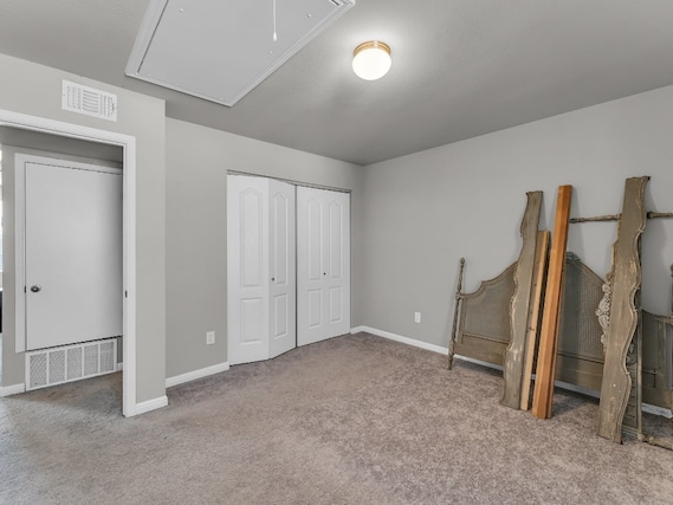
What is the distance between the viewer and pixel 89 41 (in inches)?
73.4

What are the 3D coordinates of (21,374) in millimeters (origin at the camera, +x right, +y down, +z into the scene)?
(-2794, 1083, 2899)

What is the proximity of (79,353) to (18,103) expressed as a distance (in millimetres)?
2299

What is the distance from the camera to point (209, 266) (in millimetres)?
3269

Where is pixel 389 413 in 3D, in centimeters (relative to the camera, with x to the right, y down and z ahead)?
(41, 123, 247)

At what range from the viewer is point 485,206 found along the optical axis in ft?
11.2

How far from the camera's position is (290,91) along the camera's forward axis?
2449 mm

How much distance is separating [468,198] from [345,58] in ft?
7.16

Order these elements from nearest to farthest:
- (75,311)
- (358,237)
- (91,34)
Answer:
(91,34), (75,311), (358,237)

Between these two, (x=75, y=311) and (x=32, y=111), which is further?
(x=75, y=311)

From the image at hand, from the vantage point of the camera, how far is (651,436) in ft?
6.90

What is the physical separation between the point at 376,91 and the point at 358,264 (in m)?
2.69

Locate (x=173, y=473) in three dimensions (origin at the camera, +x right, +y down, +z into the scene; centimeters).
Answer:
(-92, 125, 183)

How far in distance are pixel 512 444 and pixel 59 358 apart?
390 centimetres

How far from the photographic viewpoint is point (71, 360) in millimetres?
3145

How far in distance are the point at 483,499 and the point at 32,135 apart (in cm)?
402

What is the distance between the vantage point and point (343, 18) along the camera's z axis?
5.41 ft

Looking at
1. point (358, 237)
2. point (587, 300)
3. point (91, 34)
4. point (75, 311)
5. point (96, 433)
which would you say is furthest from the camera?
point (358, 237)

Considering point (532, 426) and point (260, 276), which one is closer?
point (532, 426)

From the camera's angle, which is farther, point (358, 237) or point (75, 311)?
point (358, 237)

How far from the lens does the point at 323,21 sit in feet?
5.39

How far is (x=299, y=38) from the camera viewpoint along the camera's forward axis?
177 centimetres

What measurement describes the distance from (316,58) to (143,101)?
142 centimetres
